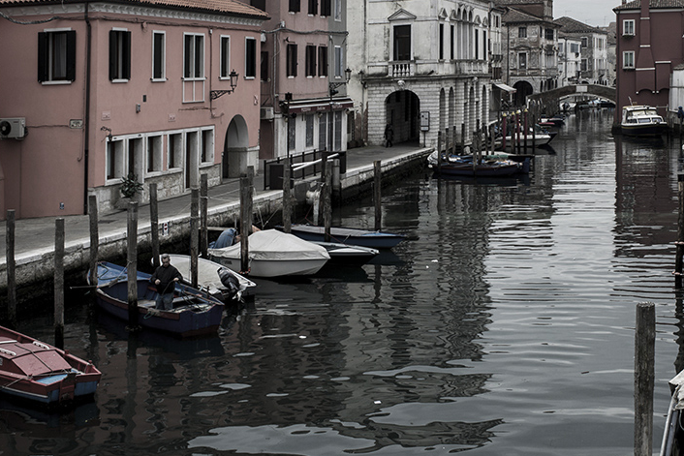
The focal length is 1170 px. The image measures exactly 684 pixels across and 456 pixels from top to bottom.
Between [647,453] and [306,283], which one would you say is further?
[306,283]

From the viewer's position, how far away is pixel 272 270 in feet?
87.6

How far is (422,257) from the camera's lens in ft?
99.7

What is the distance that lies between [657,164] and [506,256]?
105 feet

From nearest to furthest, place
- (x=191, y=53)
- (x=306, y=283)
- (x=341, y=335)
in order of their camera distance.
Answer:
(x=341, y=335)
(x=306, y=283)
(x=191, y=53)

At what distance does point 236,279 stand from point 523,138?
43198 millimetres

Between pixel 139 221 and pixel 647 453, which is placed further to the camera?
pixel 139 221

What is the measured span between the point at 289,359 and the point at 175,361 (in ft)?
6.04

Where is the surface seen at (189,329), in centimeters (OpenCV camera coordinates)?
(-267, 178, 2074)

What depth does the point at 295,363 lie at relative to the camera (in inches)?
745

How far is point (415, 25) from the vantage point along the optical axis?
2403 inches

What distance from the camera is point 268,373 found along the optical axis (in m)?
18.3

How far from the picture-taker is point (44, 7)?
2998cm

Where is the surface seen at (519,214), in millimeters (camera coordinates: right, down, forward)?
(5982, -457, 39142)

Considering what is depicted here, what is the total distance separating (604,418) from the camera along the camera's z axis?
49.5ft

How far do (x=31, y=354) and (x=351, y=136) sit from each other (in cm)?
4235

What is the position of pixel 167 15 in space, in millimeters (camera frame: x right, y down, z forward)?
(-4909, -6001, 33323)

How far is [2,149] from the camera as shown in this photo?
99.1 feet

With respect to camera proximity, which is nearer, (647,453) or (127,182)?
(647,453)

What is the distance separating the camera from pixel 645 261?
93.4ft

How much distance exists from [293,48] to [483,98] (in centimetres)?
2881

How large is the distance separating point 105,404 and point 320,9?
109 feet

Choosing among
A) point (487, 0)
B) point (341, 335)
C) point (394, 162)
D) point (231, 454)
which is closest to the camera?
point (231, 454)
